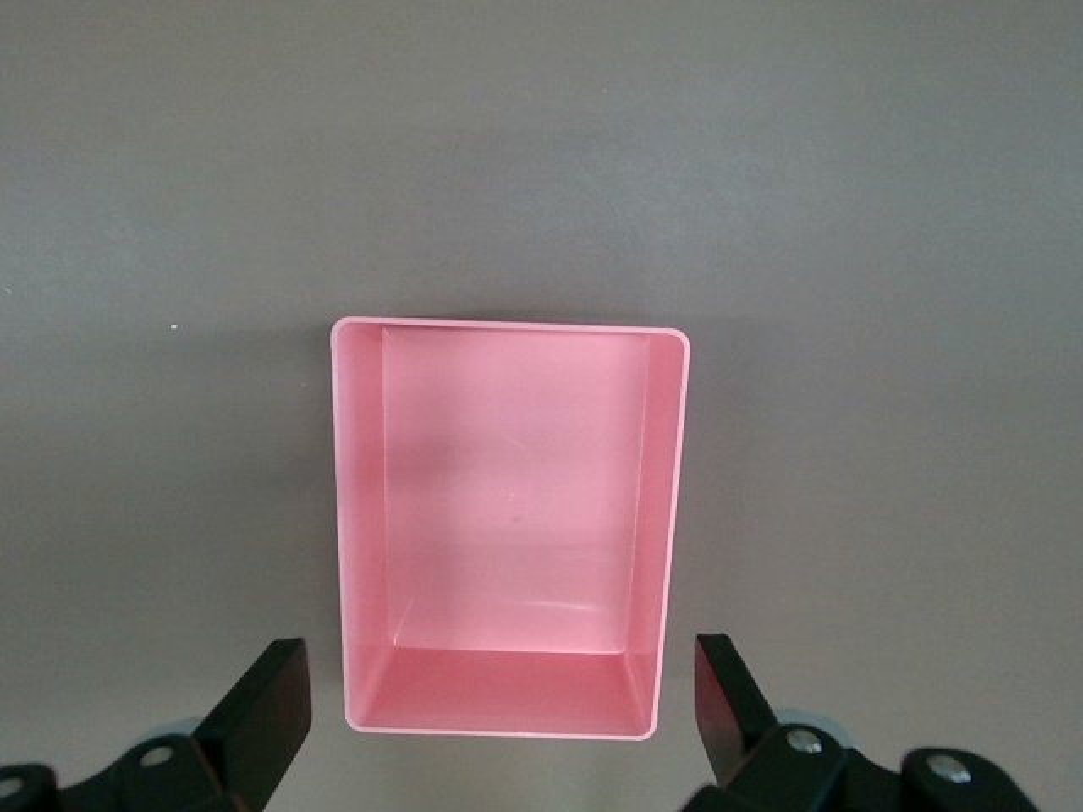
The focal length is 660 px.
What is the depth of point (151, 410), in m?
0.548
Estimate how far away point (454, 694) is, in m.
0.543
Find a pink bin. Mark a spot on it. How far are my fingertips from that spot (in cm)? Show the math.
Where the fingertips would meet: pixel (502, 647), depth ≈ 16.4 cm
Pink bin: pixel (508, 491), depth ≈ 56.5 cm
Forward = object depth - fingertip depth = 56.5 - 16.4 = 40.1 cm
Right of the fingertips ≈ -2.1 cm
Down from the fingertips ≈ 1.2 cm
Distance = √(forward² + right² + down²) = √(40.1² + (-2.1)² + 1.2²) = 40.2 cm
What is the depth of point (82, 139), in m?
0.502
